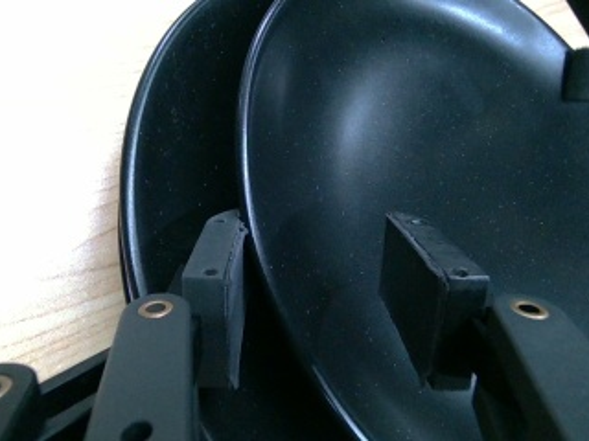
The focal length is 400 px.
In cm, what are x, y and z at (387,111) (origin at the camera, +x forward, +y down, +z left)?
(17.0, -4.6, -3.9)

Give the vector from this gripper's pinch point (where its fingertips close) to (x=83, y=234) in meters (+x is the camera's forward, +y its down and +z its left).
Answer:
(0.000, -0.004, 0.067)

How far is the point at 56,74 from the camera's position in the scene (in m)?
0.125

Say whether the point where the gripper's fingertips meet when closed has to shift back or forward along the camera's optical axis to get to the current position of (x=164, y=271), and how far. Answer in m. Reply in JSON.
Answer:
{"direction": "back", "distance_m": 0.025}

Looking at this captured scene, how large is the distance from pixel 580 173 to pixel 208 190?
0.619 ft

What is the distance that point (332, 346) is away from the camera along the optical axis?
0.344 feet

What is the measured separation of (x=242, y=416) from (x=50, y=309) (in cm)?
6.0

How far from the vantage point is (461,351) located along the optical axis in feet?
0.239

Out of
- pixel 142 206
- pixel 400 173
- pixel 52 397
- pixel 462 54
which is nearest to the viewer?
pixel 52 397

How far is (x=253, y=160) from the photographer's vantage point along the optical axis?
0.351 ft

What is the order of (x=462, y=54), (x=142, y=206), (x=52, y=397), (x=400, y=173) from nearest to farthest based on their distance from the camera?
1. (x=52, y=397)
2. (x=142, y=206)
3. (x=400, y=173)
4. (x=462, y=54)

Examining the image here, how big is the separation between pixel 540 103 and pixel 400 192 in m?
0.097

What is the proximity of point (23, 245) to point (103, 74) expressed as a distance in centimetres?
6.4

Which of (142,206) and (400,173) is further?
(400,173)

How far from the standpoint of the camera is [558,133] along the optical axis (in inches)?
7.84

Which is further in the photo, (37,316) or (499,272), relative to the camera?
(499,272)

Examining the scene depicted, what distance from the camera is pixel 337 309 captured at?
0.114m

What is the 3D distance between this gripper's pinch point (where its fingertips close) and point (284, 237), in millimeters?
10

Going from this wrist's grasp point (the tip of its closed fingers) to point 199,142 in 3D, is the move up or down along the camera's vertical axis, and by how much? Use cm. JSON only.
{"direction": "up", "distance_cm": 2.8}

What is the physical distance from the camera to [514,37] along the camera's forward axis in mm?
194

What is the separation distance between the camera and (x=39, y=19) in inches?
5.05

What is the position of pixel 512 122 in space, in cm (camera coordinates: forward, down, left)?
(19.7, -4.8, -10.6)

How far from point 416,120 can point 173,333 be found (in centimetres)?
15.0

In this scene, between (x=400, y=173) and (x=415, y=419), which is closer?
(x=415, y=419)

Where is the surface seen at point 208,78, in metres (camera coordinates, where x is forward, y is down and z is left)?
(0.113, -0.041, 0.024)

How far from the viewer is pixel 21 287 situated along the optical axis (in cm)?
10.2

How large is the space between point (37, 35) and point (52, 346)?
98mm
